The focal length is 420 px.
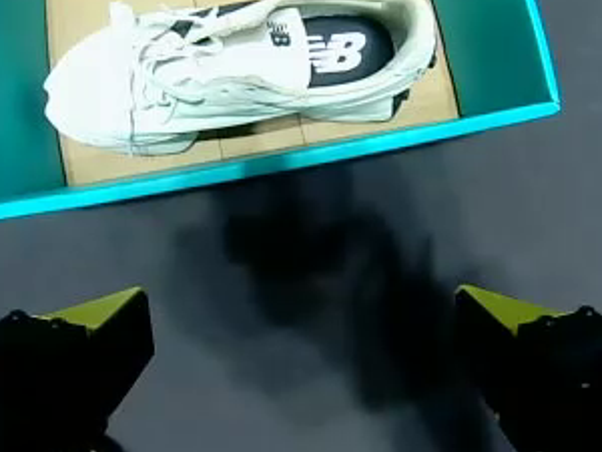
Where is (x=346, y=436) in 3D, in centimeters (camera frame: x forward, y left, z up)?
(40.2, -4.5, -22.1)

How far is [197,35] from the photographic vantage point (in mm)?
242

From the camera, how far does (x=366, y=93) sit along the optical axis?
0.826ft

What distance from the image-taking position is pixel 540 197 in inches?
14.99

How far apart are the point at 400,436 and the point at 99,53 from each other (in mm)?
451

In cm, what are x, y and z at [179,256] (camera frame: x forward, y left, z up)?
(35.7, 10.4, -2.8)

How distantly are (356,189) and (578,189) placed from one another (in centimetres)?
25.1

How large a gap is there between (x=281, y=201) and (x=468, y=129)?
179 millimetres

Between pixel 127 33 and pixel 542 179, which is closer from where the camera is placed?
pixel 127 33

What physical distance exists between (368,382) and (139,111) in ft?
1.030

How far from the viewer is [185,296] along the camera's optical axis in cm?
36.3

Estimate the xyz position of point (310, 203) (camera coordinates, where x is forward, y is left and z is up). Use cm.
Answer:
(35.9, -0.8, 1.9)

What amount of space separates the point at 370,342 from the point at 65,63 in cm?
35.0

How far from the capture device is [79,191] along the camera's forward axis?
0.209 meters

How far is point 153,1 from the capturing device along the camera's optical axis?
31.2 cm

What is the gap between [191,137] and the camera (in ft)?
0.987

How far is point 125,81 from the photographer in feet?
0.829

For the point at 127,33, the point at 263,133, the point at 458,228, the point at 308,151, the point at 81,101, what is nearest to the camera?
the point at 308,151

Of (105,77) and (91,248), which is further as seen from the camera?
(91,248)

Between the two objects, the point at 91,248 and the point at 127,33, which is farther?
the point at 91,248

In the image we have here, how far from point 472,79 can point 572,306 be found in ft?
0.946

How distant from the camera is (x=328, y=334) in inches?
14.97

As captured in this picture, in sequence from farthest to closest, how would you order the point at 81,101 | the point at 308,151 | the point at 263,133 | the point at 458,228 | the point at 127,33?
1. the point at 458,228
2. the point at 263,133
3. the point at 81,101
4. the point at 127,33
5. the point at 308,151
